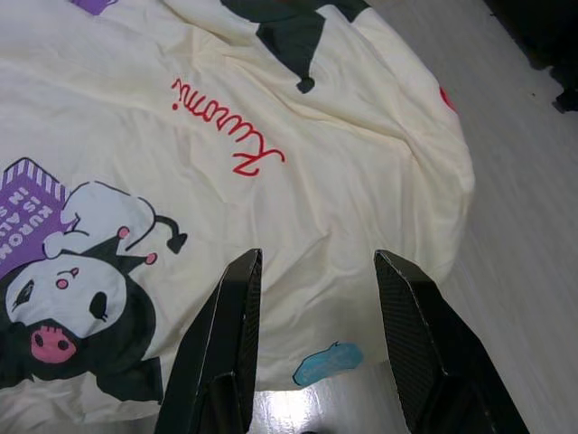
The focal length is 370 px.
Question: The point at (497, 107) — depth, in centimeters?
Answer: 90.3

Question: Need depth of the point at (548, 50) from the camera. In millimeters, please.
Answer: 863

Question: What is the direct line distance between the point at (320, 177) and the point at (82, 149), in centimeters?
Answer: 23.8

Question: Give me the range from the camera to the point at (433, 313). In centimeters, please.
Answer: 8.0

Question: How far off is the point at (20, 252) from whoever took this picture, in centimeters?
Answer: 32.0

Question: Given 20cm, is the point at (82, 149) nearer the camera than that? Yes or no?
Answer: no

